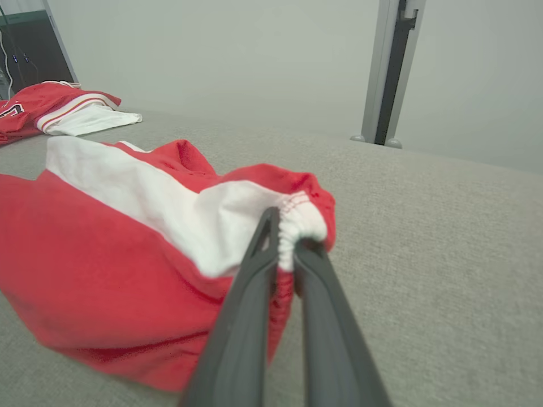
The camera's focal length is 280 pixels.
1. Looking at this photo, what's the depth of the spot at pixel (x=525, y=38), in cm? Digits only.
41.9
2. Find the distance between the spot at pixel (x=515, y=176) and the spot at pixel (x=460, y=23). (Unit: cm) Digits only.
34.7
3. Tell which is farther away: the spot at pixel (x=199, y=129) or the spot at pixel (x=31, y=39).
spot at pixel (x=31, y=39)
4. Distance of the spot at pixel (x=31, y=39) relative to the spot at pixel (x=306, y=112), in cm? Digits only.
187.5
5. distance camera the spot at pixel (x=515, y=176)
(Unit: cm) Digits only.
27.7
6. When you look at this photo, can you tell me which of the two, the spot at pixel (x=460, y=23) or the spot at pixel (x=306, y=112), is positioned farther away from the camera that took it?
spot at pixel (x=306, y=112)
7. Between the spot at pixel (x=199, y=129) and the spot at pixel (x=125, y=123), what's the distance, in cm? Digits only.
12.0
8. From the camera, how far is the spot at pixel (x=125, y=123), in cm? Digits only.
42.8
